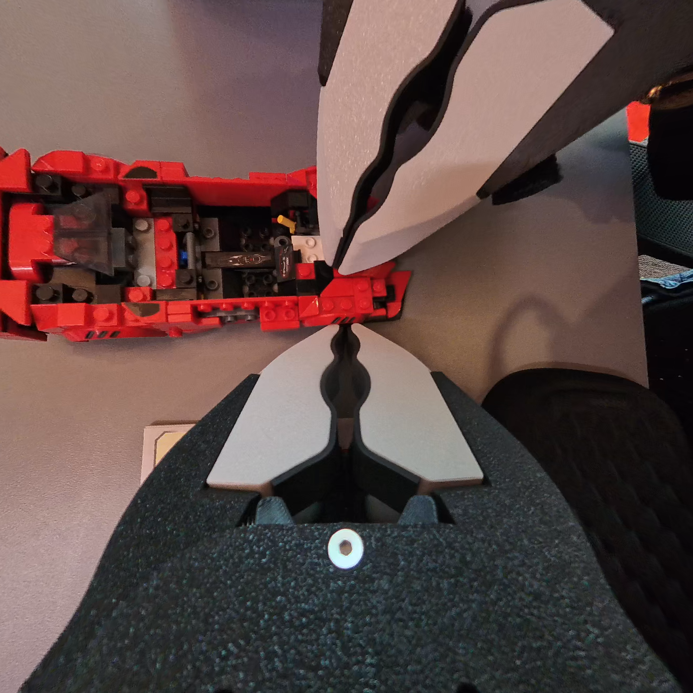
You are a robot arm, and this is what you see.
Of the spot at (x=182, y=504) and the spot at (x=92, y=450), the more distant from the viewpoint is the spot at (x=92, y=450).
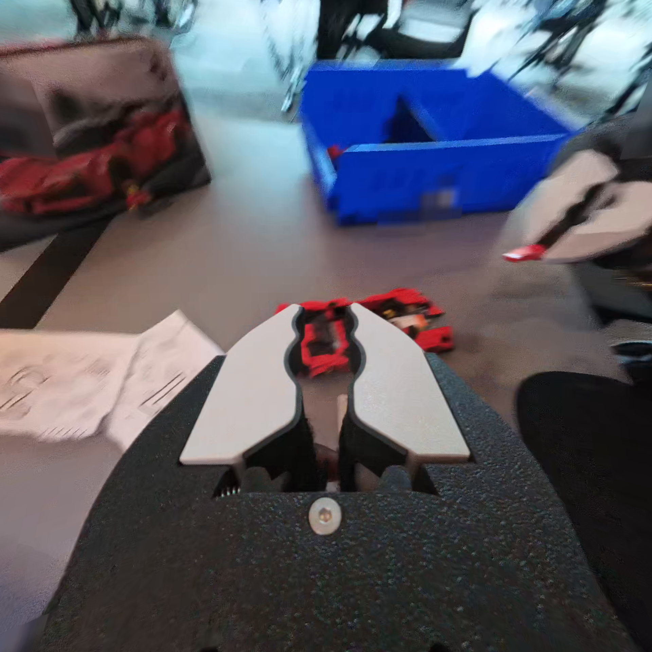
Of the spot at (x=269, y=236) and the spot at (x=641, y=535), the more distant from the viewpoint is the spot at (x=269, y=236).
